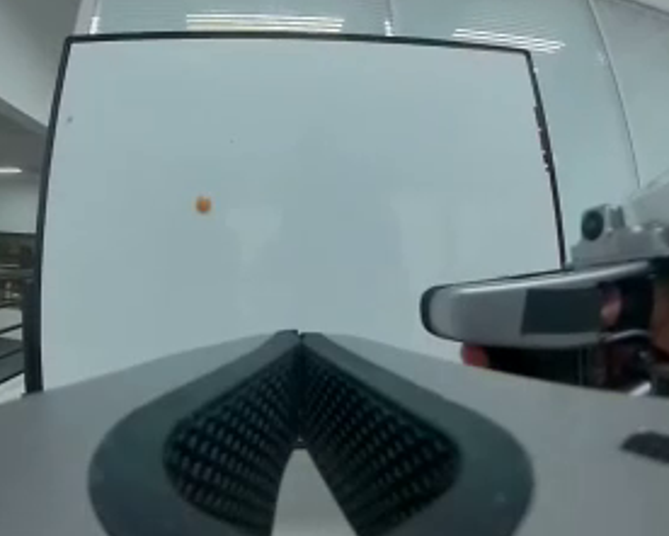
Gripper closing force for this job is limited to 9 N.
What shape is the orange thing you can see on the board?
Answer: It is roughly round.
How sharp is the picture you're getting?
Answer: Somewhat soft and blurry
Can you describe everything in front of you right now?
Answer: A large white board with a dark frame stands in front of me, with one small orange spot on it. My dark, textured gripper fingers are at the bottom of the view, and a grey and black device reaches in from the right. Behind the board are pale panels and reflected or overhead lights.
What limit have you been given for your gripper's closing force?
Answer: My closing force is limited to 9 N.
Is the separation between the upright whiteboard @ 299,236 and the camera under 50 inches?
Answer: yes
